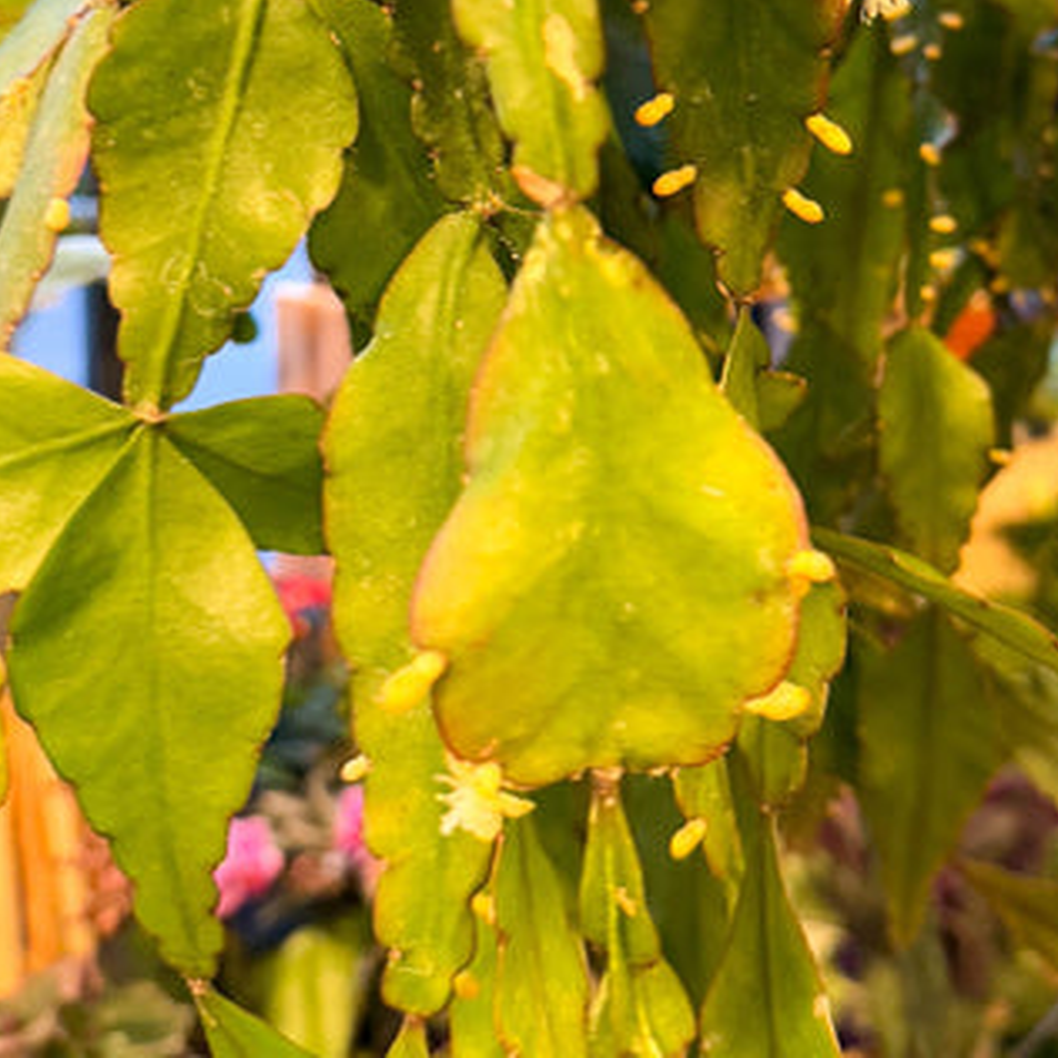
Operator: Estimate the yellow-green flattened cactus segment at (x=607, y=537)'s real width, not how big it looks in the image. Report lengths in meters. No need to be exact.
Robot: 0.06 meters
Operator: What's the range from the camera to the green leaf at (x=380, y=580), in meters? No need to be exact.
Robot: 0.43 meters
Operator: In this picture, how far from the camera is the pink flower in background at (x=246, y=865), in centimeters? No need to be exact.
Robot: 126 centimeters
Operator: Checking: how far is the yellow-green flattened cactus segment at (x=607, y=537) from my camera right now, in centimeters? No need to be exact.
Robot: 38 centimeters
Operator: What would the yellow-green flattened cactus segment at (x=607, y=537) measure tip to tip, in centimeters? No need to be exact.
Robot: 9 centimeters
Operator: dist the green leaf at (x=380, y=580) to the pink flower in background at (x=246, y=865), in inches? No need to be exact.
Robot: 35 inches
